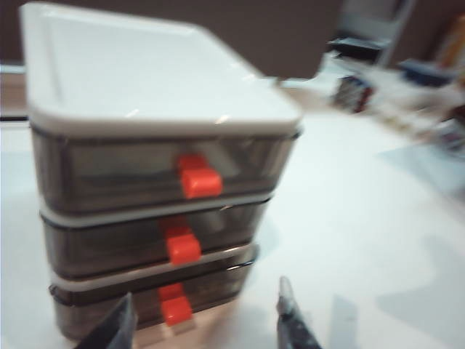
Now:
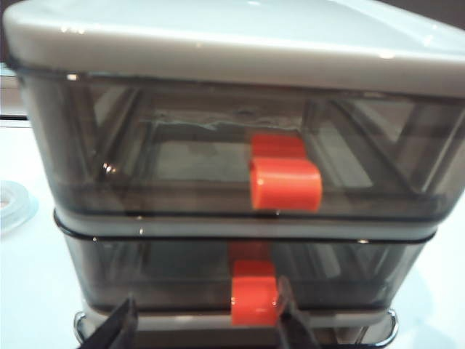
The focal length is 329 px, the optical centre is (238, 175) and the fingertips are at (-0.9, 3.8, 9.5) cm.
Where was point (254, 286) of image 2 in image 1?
[184, 242]
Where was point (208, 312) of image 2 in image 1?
[146, 264]
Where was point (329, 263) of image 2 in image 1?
[215, 222]
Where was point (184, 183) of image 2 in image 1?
[135, 185]
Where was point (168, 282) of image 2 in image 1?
[121, 251]
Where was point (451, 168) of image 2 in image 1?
[277, 161]
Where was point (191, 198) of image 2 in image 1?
[139, 193]
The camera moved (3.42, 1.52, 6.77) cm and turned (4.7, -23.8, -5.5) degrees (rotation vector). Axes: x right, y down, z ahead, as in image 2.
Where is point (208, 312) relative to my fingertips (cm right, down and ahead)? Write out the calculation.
Match in image 1: (146, 264)
Lens distortion: small
With the camera's turn undone = (146, 264) rotated by (-4.7, 23.8, 5.5) degrees = (275, 288)
Shift in x = 275 - 208 = 67 px
Pixels from centre = 275 - 238 = 37 px
Depth = (focal length * move right - pixels from centre * move ahead) / shift = (329 * 3.42 - 37 * 6.77) / 67 = (1125.18 - 250.49) / 67 = 874.69 / 67 = 13.1 cm
Right of the camera = (x - centre x) * depth / focal length = (208 - 238) * 13.1 / 329 = -1.2 cm
Down from the camera = (y - centre y) * depth / focal length = (312 - 175) * 13.1 / 329 = 5.5 cm
From the fingertips = (right, down, depth) - fingertips = (-1.2, 5.5, 13.1) - (-0.9, 3.8, 9.5) = (-0.3, 1.7, 3.6) cm
Would closing now pinch that exact spot? no
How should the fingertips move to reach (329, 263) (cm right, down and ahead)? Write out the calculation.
Match in image 1: (215, 222)
Lens distortion: small, but the parallax is too slight for a reliable depth
Depth ≈ 12.7 cm
Right of the camera = (x - centre x) * depth / focal length = (329 - 238) * 12.7 / 329 = 3.5 cm
Down from the camera = (y - centre y) * depth / focal length = (263 - 175) * 12.7 / 329 = 3.4 cm
From the fingertips = (right, down, depth) - fingertips = (3.5, 3.4, 12.7) - (-0.9, 3.8, 9.5) = (4.4, -0.4, 3.2) cm
Would closing now pinch that exact spot? no
